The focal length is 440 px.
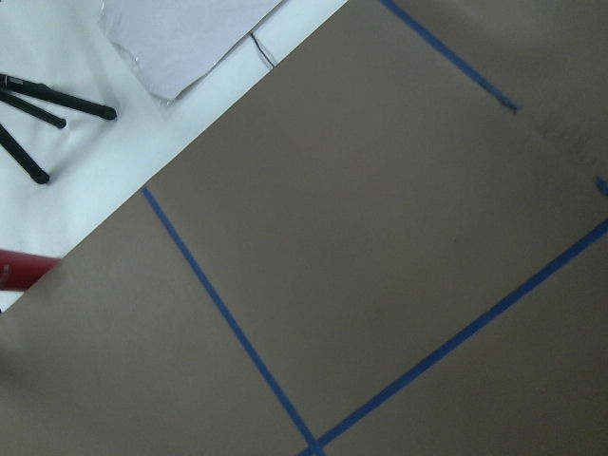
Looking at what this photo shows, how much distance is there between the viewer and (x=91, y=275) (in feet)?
1.980

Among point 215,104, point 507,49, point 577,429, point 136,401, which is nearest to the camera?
point 577,429

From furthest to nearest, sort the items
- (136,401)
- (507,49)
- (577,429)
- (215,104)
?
(215,104)
(136,401)
(507,49)
(577,429)

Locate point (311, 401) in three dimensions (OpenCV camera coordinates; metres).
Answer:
(0.007, 0.187, 0.484)

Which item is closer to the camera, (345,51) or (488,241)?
(488,241)

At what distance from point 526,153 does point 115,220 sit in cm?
51.9

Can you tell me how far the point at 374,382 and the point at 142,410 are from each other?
0.947ft

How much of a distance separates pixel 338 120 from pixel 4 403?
23.34 inches

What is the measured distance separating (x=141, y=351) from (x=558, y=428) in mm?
468

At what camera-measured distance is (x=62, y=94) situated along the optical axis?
721 millimetres

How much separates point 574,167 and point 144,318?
52.4cm

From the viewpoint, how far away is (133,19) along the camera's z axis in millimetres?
806

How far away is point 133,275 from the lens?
0.583 meters

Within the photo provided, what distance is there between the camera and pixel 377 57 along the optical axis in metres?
0.537

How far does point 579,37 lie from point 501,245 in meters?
0.241

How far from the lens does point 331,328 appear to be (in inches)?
19.38

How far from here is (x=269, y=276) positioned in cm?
52.6

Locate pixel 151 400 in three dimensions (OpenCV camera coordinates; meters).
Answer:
(-0.187, 0.208, 0.541)

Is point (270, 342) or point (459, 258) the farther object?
point (270, 342)

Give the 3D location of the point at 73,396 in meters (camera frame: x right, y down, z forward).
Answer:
(-0.301, 0.217, 0.575)

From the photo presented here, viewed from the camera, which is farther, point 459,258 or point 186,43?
point 186,43

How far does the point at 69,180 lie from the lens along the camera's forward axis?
782 mm

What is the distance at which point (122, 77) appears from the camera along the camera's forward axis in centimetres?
79.1
